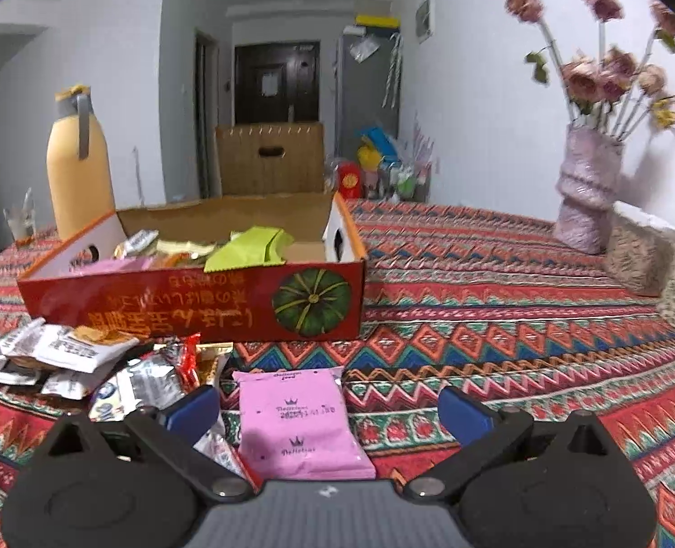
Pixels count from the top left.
Prompt: For the patterned tablecloth at (x=487, y=299) and the pink snack packet at (x=299, y=423), whose distance to the camera is larger? Answer in a sentence.
Response: I'd go with the patterned tablecloth.

Prompt: Taking 6000 mm as the threshold, is the spot at (x=120, y=147) beyond it from the camera?
Response: no

Prompt: How far does the camera sit from the spot at (x=395, y=88)? Tell me briefly.
Response: 2652 mm from the camera.

Prompt: Identify the one closer to the camera: the red cardboard box at (x=193, y=299) or the spot at (x=269, y=152). Answer in a sentence.
Response: It looks like the red cardboard box at (x=193, y=299) is nearer.

Prompt: What's the depth to the spot at (x=250, y=28)? Answer in a sentence.
Response: That's 3632 mm.

Prompt: Verify: the spot at (x=286, y=288) has smaller depth from the camera than the spot at (x=137, y=68).
Response: yes

Prompt: Distance of the spot at (x=257, y=348) from the lens? Tell me briefly.
Response: Looks like 254 mm.

Prompt: Compute the norm of the vector from the patterned tablecloth at (x=487, y=299) to the red cardboard box at (x=193, y=299). Answer in a sentence.
Response: The distance is about 284 mm.

